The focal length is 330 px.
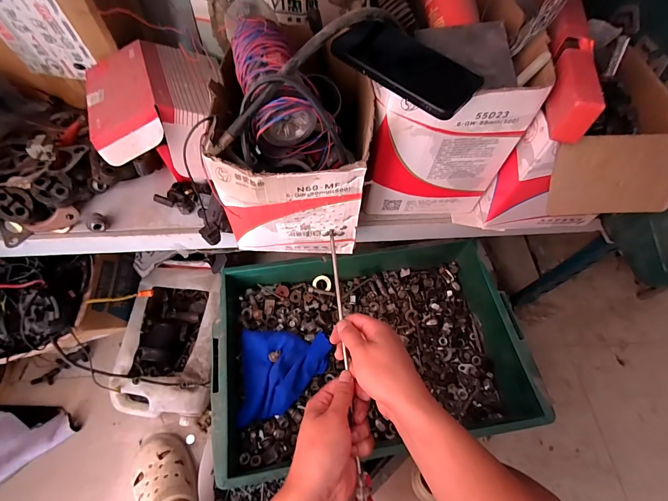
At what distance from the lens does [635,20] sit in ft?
1.50

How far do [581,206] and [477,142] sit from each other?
0.16 m

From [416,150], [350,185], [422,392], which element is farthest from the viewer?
[416,150]

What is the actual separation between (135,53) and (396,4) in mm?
386

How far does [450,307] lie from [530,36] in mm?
517

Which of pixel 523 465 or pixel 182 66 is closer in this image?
pixel 182 66

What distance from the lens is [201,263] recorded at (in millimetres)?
813

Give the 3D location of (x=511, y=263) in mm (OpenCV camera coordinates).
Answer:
(543, 39, 1012)

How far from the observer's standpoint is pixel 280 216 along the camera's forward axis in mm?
416

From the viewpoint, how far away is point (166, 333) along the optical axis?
82.8 cm

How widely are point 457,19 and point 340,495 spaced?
0.57 m

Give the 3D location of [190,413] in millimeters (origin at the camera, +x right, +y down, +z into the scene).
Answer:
(-325, 368, 749)

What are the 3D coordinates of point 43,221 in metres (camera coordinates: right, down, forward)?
(-0.457, -0.046, 0.519)

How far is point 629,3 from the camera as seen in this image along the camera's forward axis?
0.47 m

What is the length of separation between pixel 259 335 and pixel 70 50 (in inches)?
21.92

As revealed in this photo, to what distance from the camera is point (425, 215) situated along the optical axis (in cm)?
56.2

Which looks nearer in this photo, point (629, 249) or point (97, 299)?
point (629, 249)

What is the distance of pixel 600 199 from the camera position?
41.9 cm

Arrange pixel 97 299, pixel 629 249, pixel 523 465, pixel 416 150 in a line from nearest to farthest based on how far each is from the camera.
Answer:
pixel 416 150 < pixel 629 249 < pixel 97 299 < pixel 523 465

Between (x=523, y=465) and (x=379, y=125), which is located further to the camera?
(x=523, y=465)

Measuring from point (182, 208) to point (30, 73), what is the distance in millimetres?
368

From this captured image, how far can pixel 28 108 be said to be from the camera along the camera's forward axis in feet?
2.01

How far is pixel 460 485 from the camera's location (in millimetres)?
302
